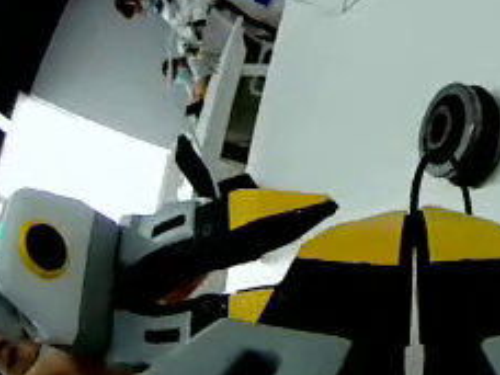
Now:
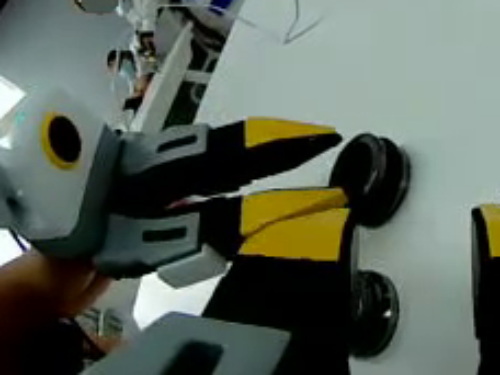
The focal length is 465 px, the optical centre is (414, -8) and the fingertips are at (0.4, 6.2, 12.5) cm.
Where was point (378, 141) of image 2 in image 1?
[468, 90]
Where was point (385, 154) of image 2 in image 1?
[479, 103]
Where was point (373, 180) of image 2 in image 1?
[470, 135]
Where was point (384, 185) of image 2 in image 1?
[483, 138]
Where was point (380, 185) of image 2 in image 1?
[478, 139]
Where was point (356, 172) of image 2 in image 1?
[447, 129]
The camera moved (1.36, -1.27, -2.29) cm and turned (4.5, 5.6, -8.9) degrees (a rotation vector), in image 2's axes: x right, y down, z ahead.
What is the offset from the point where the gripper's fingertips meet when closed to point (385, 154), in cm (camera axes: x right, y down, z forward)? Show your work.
Same point in image 1: (479, 103)
Lens distortion: too large to triangulate
Depth ≈ 19.7 cm
Right of the camera ≈ -1.3 cm
Down from the camera ≈ 7.2 cm
Offset = (right, down, depth) − fingertips = (-1.3, 7.2, 19.7) − (0.4, 6.2, 12.5) = (-1.7, 1.0, 7.2) cm
Between the fingers? no
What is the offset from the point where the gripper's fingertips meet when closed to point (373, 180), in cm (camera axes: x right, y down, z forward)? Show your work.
Same point in image 1: (470, 135)
Lens distortion: too large to triangulate
Depth ≈ 18.9 cm
Right of the camera ≈ -1.8 cm
Down from the camera ≈ 8.2 cm
Offset = (right, down, depth) − fingertips = (-1.8, 8.2, 18.9) − (0.4, 6.2, 12.5) = (-2.2, 2.0, 6.4) cm
Between the fingers? no
